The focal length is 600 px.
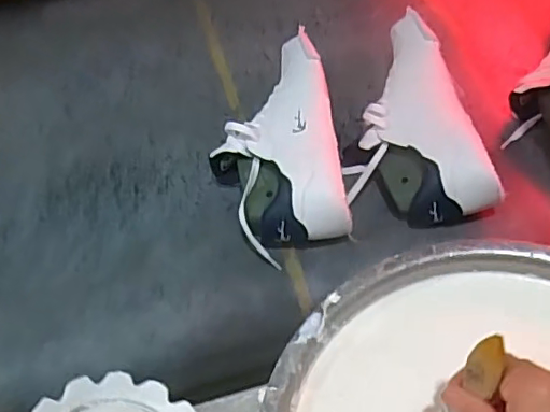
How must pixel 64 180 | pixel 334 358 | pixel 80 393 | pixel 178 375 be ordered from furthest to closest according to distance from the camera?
pixel 64 180, pixel 178 375, pixel 334 358, pixel 80 393

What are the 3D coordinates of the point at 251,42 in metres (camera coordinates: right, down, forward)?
(-0.033, -0.231, 0.860)

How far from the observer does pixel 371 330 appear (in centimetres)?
44.8

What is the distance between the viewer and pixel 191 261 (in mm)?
631

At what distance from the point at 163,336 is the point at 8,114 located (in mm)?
413

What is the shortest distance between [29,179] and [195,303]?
0.927 feet

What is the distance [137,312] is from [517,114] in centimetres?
48.9

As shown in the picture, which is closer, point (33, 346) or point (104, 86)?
point (33, 346)

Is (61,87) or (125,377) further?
(61,87)

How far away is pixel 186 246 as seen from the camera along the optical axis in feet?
2.109

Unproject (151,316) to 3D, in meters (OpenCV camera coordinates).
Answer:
(-0.123, 0.110, 0.601)

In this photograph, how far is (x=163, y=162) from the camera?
0.730m

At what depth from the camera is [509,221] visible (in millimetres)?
629

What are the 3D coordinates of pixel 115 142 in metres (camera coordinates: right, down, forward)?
(-0.199, -0.079, 0.761)

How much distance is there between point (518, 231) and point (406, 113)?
0.557ft

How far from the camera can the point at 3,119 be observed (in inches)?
31.64

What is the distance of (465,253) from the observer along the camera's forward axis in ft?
1.555

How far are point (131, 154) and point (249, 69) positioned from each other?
204mm

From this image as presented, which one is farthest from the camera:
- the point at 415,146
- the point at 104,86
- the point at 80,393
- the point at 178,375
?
the point at 104,86

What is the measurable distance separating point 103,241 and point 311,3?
477 mm

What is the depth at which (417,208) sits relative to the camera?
0.614 meters

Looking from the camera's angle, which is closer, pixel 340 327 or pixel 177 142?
pixel 340 327

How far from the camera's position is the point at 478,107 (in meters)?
0.753
